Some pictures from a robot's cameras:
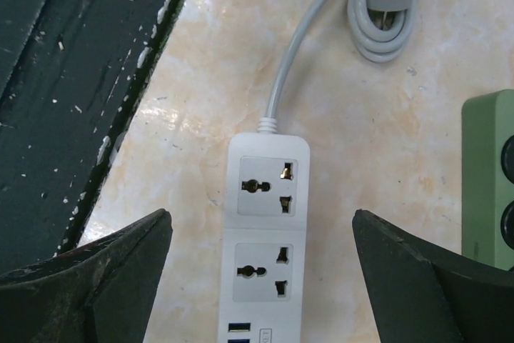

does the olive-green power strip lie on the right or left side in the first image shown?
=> right
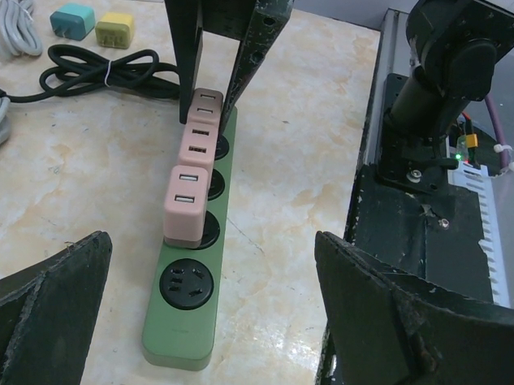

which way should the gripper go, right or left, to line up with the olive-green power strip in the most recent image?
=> left
